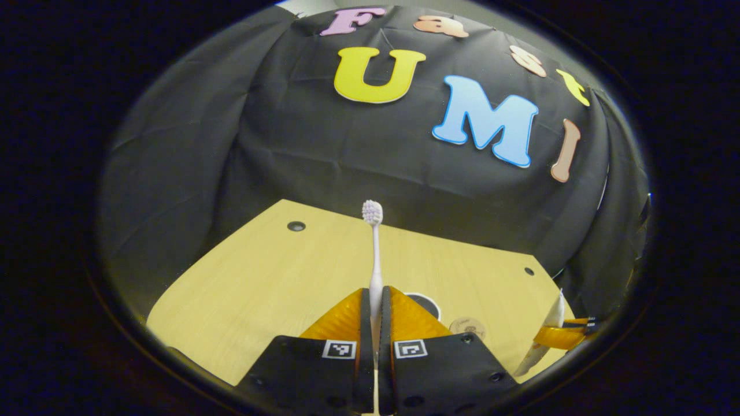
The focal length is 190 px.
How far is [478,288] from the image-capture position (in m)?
0.42

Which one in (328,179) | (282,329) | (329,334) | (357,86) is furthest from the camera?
(328,179)

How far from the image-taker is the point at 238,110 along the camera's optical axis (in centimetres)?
55.3

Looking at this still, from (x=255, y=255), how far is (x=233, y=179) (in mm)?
625

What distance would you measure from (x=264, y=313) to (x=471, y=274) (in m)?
0.55

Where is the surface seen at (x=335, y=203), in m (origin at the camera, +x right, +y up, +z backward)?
(-0.133, 0.041, -0.687)

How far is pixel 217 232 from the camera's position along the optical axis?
806 mm

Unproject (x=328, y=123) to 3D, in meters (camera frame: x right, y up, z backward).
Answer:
(-0.148, 0.349, -0.561)

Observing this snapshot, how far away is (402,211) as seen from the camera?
2.146 feet

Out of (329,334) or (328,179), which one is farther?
(328,179)

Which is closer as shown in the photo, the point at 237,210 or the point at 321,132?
the point at 321,132

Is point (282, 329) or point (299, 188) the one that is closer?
point (282, 329)

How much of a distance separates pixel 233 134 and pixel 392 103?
2.382ft

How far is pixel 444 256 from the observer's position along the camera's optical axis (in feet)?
1.81

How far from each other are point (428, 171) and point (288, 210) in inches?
20.24

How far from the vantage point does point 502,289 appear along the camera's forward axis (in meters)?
0.41

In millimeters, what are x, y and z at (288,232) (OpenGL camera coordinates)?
(-239, -66, -496)

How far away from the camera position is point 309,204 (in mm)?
711

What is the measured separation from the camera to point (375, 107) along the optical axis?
20.14 inches

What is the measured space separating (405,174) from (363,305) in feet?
1.81

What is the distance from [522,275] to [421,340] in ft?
2.37

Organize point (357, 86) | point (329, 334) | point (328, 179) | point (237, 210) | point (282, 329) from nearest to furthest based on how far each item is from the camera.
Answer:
point (329, 334) < point (282, 329) < point (357, 86) < point (328, 179) < point (237, 210)

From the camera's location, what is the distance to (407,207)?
645 millimetres
